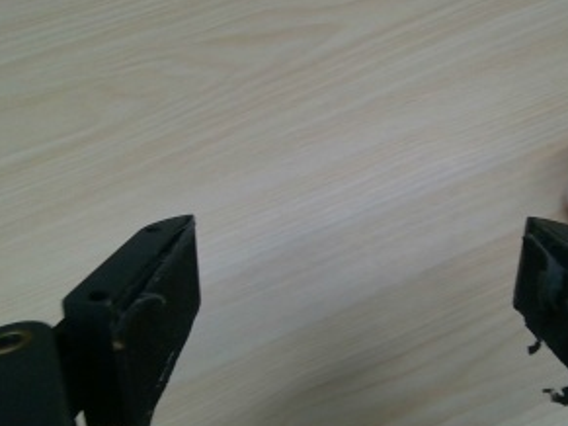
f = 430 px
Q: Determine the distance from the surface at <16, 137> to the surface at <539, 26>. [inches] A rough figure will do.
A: 10 inches
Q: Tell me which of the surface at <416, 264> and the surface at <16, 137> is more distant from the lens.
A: The surface at <16, 137>
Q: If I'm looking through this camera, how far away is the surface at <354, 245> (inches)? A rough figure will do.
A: 6 inches
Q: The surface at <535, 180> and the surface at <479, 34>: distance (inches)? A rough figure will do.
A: 3 inches
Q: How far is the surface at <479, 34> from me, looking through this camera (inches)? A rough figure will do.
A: 8 inches
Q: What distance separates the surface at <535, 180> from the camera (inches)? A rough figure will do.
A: 7 inches
